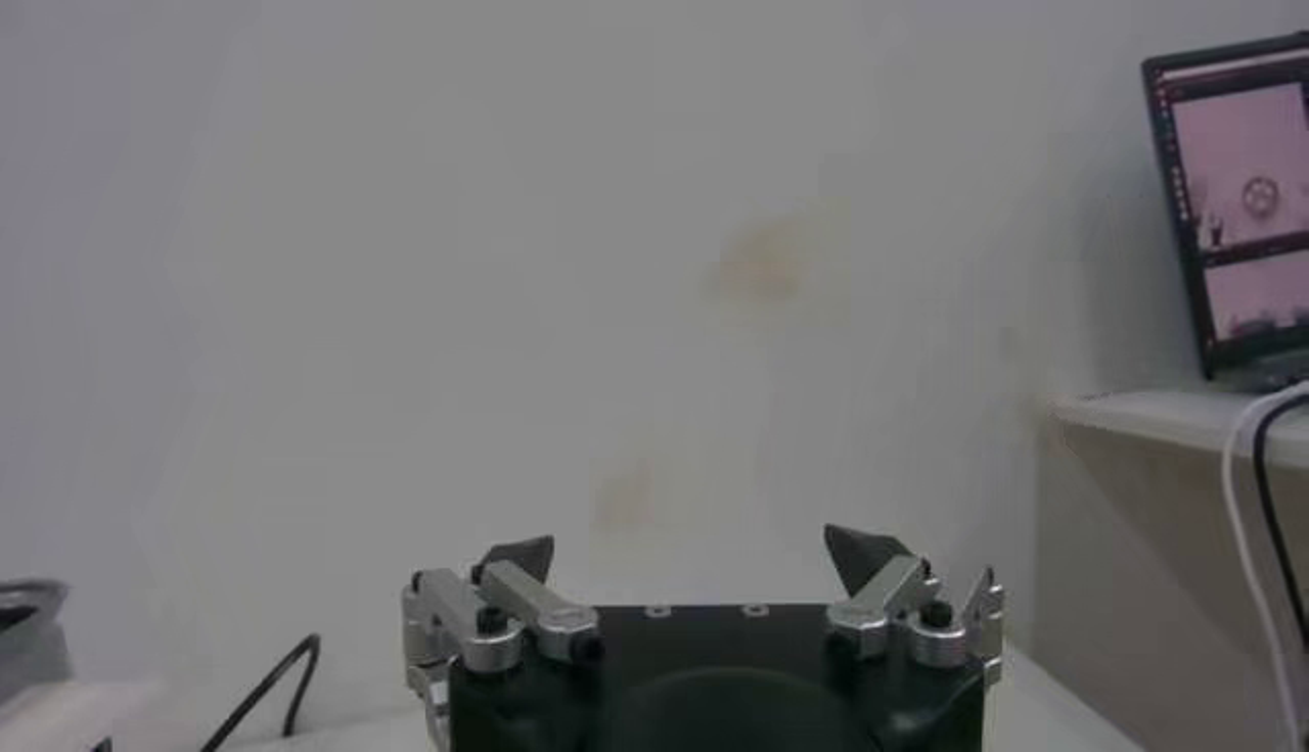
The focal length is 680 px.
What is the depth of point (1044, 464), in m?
0.64
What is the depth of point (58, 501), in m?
0.56
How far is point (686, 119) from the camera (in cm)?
57.9
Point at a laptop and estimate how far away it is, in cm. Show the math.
Location: (1234, 205)
Endpoints: (1225, 45), (1225, 368)
Apparent size = 368 - 45 = 323 px
Physical size ≈ 26.1 cm
Distance from the camera = focal length * physical size / apparent size = 680 * 26.1 / 323 = 54.9 cm
